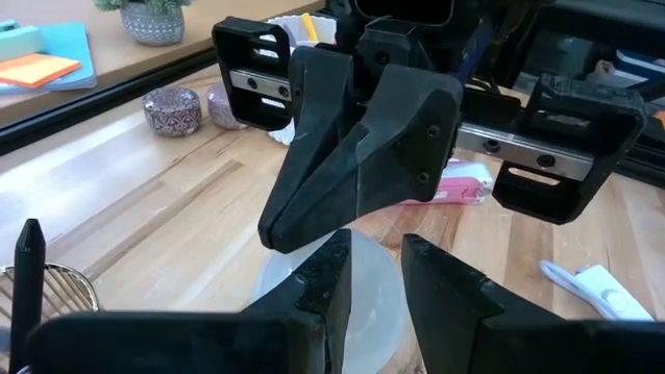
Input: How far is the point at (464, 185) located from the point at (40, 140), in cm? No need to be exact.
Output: That's roughly 46 cm.
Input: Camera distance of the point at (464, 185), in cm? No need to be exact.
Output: I'd say 35 cm.
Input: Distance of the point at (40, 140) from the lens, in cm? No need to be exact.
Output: 37 cm from the camera.
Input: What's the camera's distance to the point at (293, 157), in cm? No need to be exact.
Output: It's roughly 12 cm from the lens.
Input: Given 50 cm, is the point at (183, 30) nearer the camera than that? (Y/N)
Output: N
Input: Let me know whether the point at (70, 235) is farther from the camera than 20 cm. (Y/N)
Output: Y
